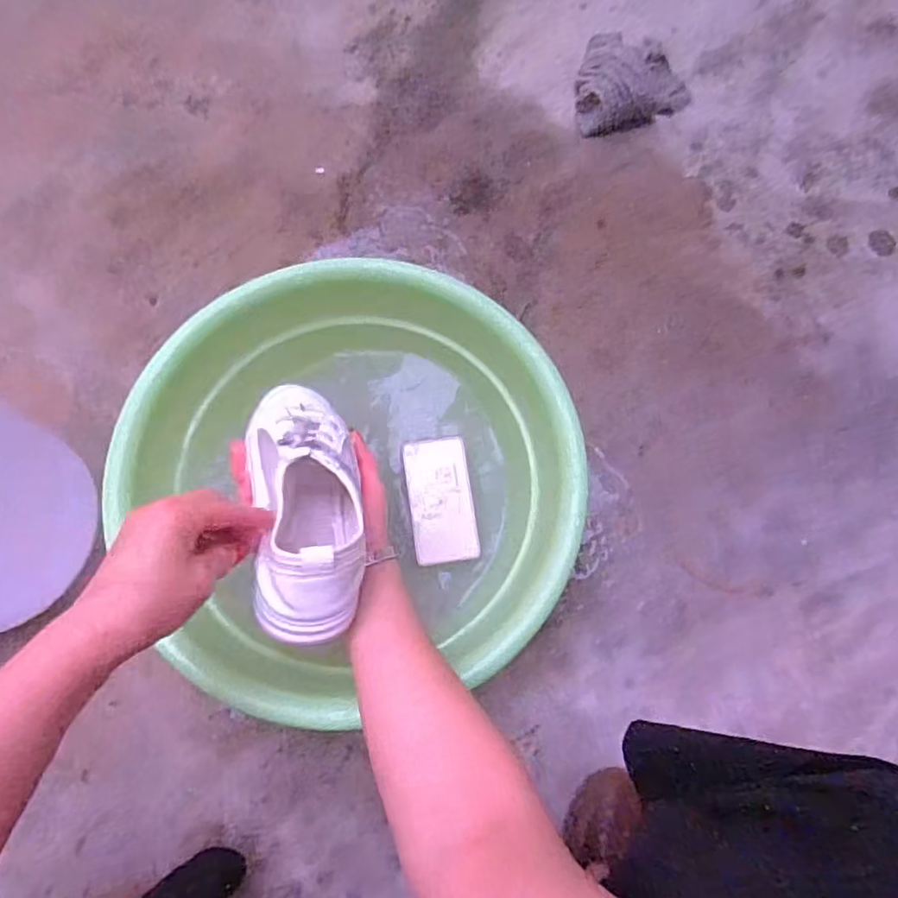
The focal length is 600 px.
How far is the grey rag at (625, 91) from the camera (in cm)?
73.8
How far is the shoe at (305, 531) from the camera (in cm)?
44.0
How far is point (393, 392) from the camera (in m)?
0.473
